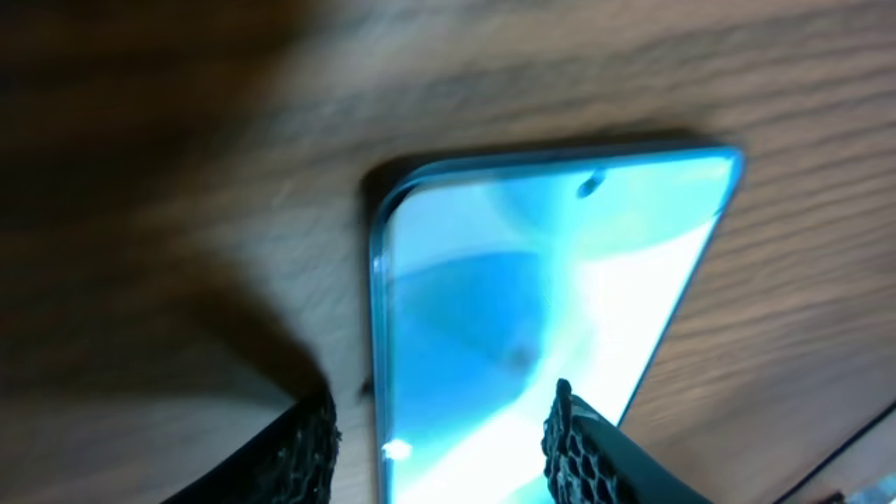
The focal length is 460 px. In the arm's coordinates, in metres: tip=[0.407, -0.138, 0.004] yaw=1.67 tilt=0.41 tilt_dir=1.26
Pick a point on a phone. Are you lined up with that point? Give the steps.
Phone: pixel (539, 245)
Where the gripper would land: (435, 394)
Offset right in the image: about 0.020 m
Offset up in the image: about 0.036 m
Image right, in the arm's axes = (cos(yaw), sin(yaw)) = (cos(1.67), sin(1.67)) = (-0.099, 0.995)
Image up, in the arm's axes = (-sin(yaw), cos(yaw)) = (-0.995, -0.099)
Move = offset right * image right + offset up * image up = 0.020 * (-0.099, 0.995) + 0.036 * (-0.995, -0.099) = (-0.038, 0.016) m
Goal = tip + move = (0.407, -0.138) + (-0.038, 0.016) = (0.369, -0.122) m
Distance to move = sqrt((-0.038)^2 + 0.016^2) = 0.041 m
Lined up (within 0.02 m)? 0.041 >= 0.02, so no
